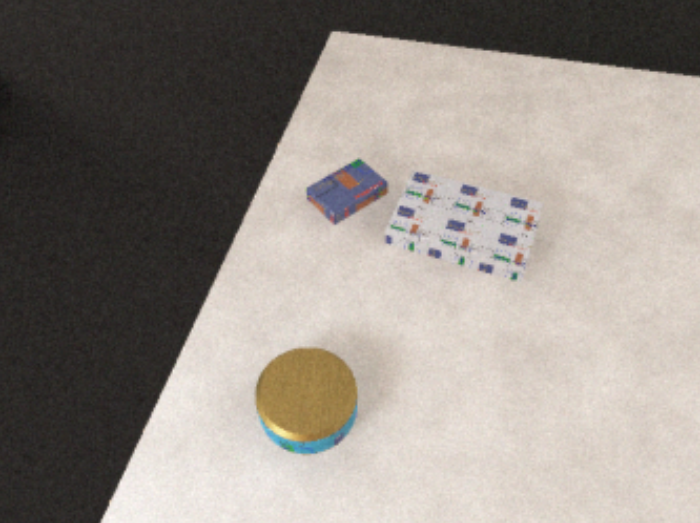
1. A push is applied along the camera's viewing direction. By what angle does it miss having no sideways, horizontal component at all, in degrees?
Roughly 37 degrees
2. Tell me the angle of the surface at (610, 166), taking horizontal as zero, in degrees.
Roughly 0 degrees
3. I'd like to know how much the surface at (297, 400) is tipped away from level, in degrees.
Roughly 0 degrees
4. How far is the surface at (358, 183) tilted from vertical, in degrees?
Roughly 89 degrees
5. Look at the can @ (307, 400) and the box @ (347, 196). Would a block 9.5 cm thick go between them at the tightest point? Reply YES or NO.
YES
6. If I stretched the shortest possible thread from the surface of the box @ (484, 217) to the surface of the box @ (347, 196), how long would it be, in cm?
Roughly 2.1 cm
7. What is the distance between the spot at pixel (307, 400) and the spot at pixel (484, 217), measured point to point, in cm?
Roughly 26.7 cm
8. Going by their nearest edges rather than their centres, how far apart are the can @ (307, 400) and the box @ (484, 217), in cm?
Roughly 15.5 cm
